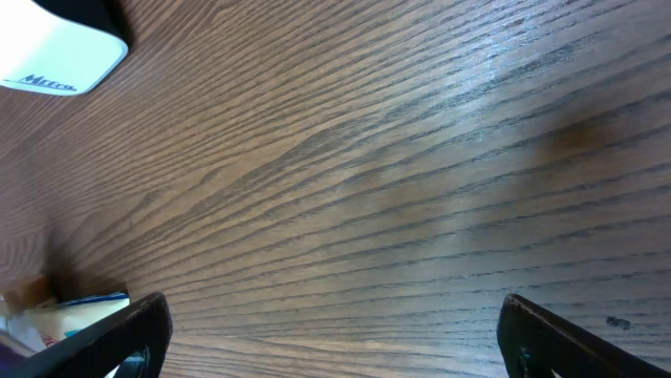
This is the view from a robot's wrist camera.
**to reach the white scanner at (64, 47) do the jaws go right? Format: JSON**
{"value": false}

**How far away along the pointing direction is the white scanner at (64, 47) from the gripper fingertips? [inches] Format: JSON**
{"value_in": 6.0}

